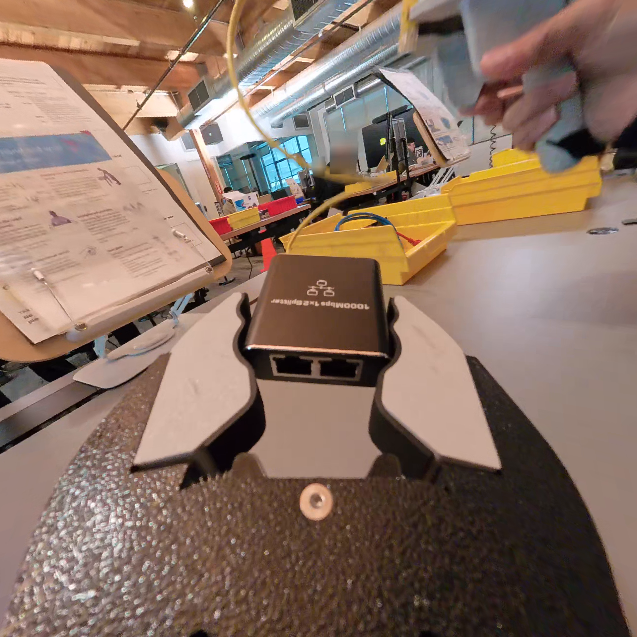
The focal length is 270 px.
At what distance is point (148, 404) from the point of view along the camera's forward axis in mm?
71

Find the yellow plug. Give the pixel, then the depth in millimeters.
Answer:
[408, 34], 194 millimeters

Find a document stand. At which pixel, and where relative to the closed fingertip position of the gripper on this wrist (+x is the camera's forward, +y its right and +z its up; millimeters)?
[86, 206], offset (248, -339, 153)

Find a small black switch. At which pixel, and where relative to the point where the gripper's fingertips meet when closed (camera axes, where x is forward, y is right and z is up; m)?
(318,310), offset (-0.037, 0.001, -0.008)

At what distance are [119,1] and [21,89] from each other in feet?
15.90

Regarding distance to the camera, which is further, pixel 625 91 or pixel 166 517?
pixel 625 91

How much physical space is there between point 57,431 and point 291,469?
33.0 centimetres

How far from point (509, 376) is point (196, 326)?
24.5 centimetres

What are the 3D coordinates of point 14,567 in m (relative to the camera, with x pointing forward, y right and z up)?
(0.192, -0.218, -0.178)

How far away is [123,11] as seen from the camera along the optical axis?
325.0 cm

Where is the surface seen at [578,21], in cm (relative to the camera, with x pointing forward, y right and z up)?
(15.5, 15.1, 17.2)

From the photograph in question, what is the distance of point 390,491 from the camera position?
0.05 metres

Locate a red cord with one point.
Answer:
[416,242]

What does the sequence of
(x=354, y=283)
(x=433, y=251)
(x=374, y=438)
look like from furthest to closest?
(x=433, y=251), (x=354, y=283), (x=374, y=438)

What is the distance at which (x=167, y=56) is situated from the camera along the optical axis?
14.671ft

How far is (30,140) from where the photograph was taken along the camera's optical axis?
38.2cm

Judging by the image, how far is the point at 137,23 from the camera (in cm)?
336.7

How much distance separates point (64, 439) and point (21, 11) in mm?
4851

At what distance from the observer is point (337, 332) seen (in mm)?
98

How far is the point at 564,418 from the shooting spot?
0.18 metres

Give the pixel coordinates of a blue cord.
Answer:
[362,217]

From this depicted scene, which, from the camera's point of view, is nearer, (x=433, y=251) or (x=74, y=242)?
(x=74, y=242)
